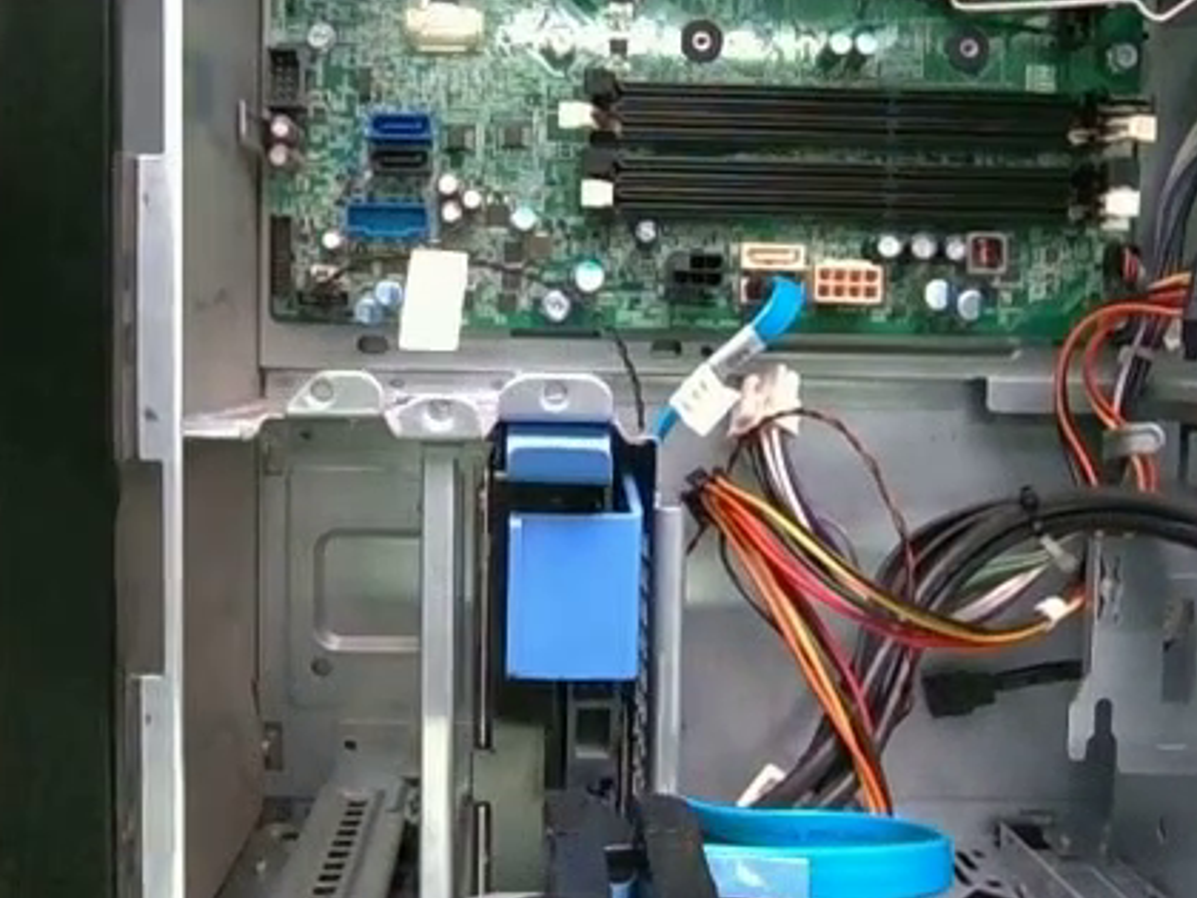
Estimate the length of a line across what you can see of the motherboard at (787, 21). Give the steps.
True span ~ 24.5 cm
Opposite edges: (271, 11), (1143, 28)
Apparent span = sqrt((1143 - 271)**2 + (28 - 11)**2) = 872 px
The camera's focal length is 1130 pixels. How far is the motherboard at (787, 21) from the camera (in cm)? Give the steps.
Distance = focal length * true span / apparent span = 1130 * 24.5 / 872 = 31.7 cm
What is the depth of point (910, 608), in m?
0.26
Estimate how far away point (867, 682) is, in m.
0.28
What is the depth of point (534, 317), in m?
0.32
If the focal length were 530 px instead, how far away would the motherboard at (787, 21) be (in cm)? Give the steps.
Distance = focal length * true span / apparent span = 530 * 24.5 / 872 = 14.9 cm
